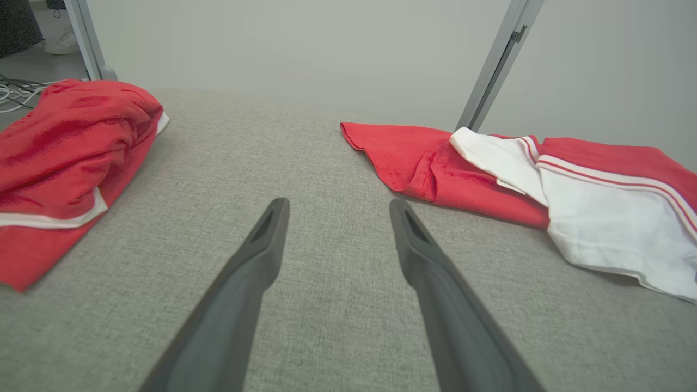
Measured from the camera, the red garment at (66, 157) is 16 cm away.
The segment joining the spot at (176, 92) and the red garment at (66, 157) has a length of 26 cm.
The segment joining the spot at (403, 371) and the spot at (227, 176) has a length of 20 cm.
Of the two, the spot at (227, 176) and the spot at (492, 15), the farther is the spot at (492, 15).
